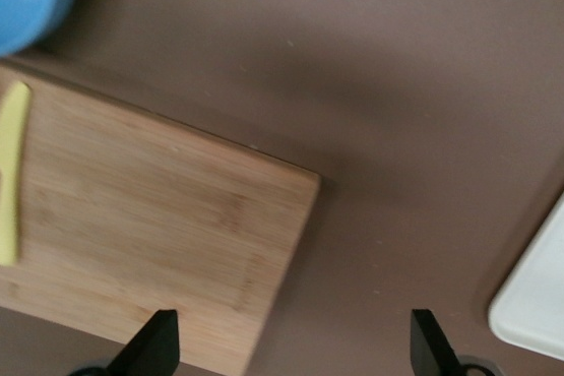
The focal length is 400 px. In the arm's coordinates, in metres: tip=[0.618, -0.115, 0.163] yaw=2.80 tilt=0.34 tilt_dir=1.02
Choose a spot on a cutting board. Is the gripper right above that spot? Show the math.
Cutting board: at (144, 247)
Where the gripper would land: (321, 160)
Offset right in the picture ≈ -0.156 m
Offset up in the picture ≈ -0.076 m
Picture right, in the arm's axes = (cos(yaw), sin(yaw)) = (cos(2.80), sin(2.80)) = (-0.942, 0.335)
Picture up, in the arm's axes = (-sin(yaw), cos(yaw)) = (-0.335, -0.942)
Move = offset right · picture right + offset up · picture up = -0.156 · (-0.942, 0.335) + (-0.076) · (-0.335, -0.942) = (0.172, 0.019) m
Goal = tip + move = (0.618, -0.115) + (0.172, 0.019) = (0.790, -0.096) m
Distance to move = √(0.172² + 0.019²) = 0.173 m
Lined up (within 0.02 m)? 0.173 ≥ 0.02, so no
